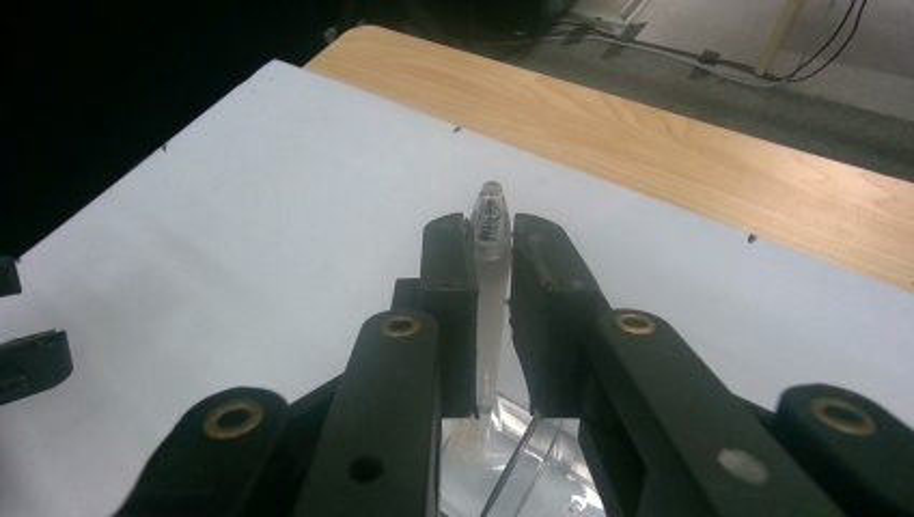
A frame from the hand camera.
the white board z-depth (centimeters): 30.3
